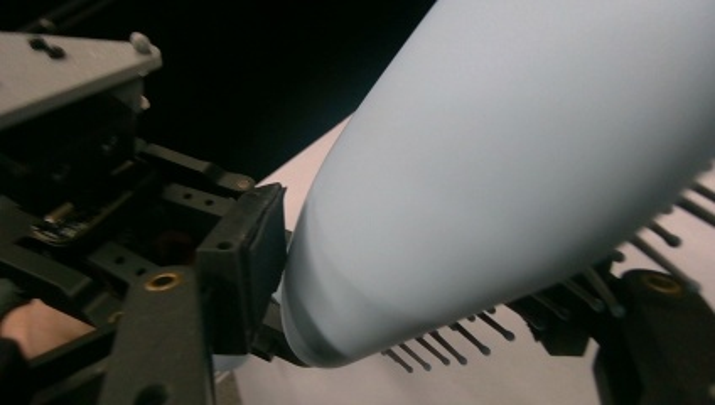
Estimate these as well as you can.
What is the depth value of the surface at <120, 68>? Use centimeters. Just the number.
12.5
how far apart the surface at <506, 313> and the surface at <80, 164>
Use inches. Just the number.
7.7
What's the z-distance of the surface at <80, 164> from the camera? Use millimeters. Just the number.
131
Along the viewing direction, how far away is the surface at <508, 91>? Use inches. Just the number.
1.7
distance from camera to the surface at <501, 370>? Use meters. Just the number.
0.163
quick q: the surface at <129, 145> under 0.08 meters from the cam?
no
